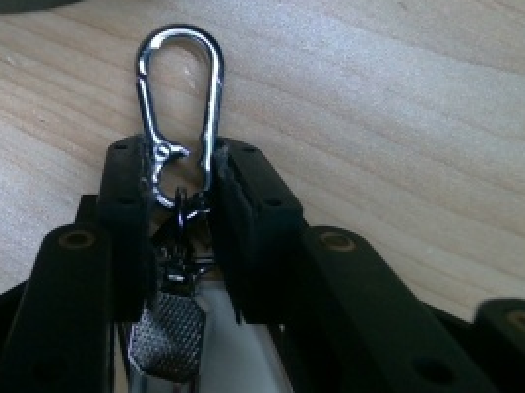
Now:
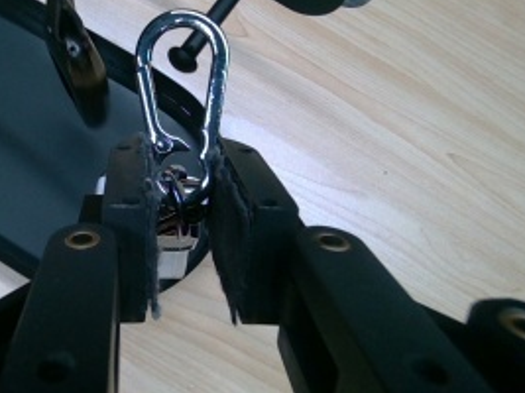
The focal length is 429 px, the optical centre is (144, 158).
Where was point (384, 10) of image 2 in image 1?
out of view
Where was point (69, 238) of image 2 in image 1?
on the gripper
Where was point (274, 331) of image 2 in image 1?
[444, 70]
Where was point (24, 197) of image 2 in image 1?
out of view
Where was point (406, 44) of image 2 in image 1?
out of view
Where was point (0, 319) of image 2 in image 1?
on the gripper
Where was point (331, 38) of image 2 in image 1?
out of view
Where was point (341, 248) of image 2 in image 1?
on the gripper
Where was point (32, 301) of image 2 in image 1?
on the gripper
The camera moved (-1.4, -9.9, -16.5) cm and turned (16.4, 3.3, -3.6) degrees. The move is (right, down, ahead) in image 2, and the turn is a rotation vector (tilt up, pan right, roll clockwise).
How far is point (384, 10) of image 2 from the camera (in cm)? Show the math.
In image 1: out of view, so can't triangulate
Depth ~ 34.0 cm
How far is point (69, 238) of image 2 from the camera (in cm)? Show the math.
In image 1: it moves with the camera, so can't triangulate
Depth ~ 7.3 cm
